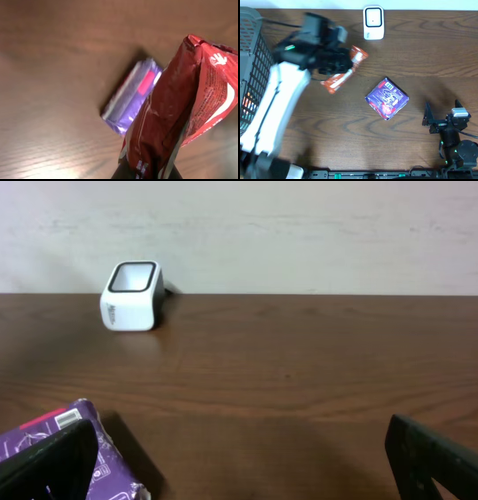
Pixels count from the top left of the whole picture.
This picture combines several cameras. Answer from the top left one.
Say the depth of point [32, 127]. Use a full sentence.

Judging by eye, point [32, 127] is 31.7 centimeters from the camera.

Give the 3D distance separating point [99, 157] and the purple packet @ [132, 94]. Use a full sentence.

Point [99, 157] and the purple packet @ [132, 94] sit about 12.4 centimeters from each other.

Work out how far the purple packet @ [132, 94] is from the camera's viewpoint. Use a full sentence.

From the viewpoint of this photo, the purple packet @ [132, 94] is 31.7 centimeters away.

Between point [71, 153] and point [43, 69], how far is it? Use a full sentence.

Taking depth into account, point [43, 69] and point [71, 153] are 13.5 centimeters apart.

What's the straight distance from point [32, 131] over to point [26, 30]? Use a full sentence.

As the crow flies, point [32, 131] to point [26, 30] is 14.2 centimeters.

